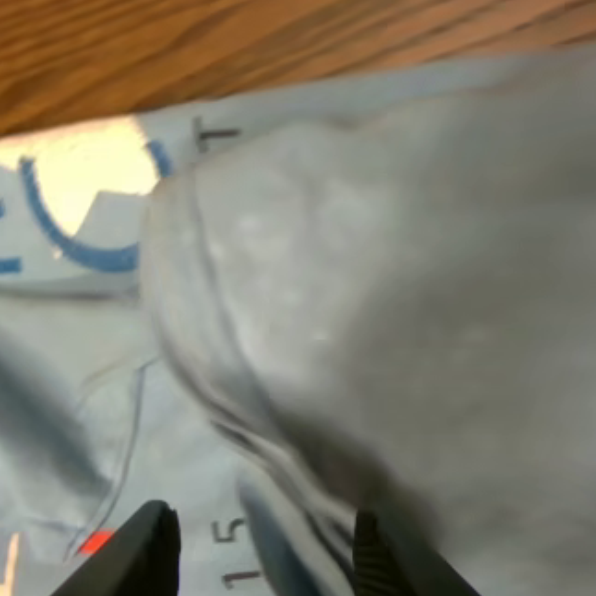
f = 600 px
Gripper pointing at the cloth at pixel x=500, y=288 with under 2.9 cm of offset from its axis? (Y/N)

N.

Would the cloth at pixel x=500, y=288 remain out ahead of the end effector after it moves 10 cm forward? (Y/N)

N.

